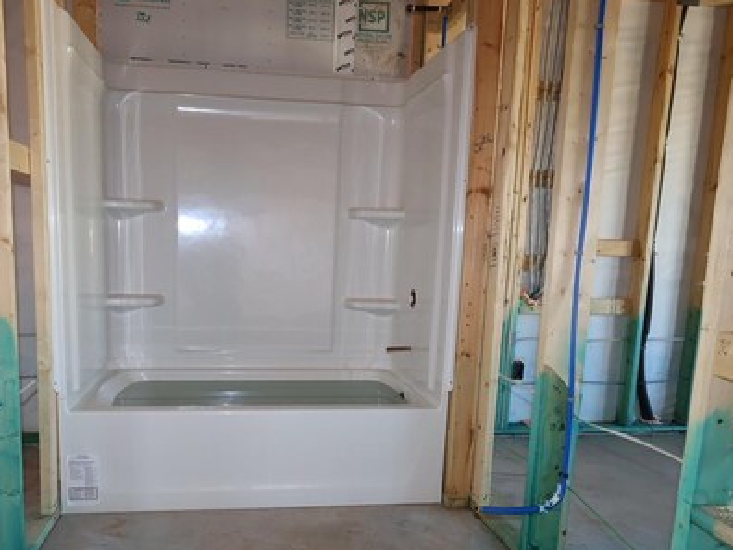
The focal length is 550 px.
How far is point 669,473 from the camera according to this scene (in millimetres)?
2812

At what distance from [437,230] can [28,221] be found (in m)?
2.03

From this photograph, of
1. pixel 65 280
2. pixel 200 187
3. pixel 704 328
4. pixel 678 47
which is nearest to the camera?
pixel 704 328

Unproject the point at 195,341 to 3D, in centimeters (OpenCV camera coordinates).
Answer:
(-92, 36, 282)

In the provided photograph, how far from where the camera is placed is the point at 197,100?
9.02 ft

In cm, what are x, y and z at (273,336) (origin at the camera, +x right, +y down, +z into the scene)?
(-52, 34, 292)

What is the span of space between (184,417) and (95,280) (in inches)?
32.4

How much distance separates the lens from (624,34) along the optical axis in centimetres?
337

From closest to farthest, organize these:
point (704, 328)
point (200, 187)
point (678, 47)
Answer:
point (704, 328), point (200, 187), point (678, 47)

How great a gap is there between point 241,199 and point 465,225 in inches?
48.6

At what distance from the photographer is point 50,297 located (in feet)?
5.99

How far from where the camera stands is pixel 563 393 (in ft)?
5.92

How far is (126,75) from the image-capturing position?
8.49 ft

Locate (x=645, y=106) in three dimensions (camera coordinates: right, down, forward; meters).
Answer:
(1.55, -0.94, 3.43)

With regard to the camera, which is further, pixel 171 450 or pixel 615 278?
pixel 615 278

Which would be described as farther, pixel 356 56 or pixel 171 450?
pixel 356 56

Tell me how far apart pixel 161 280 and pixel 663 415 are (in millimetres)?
3175

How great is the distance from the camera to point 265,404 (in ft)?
7.50

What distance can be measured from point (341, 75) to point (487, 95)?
998mm

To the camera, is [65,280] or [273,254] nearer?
[65,280]

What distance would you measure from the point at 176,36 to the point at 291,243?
45.5 inches

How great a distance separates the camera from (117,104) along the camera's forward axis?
2646mm

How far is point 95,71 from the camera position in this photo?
7.92ft
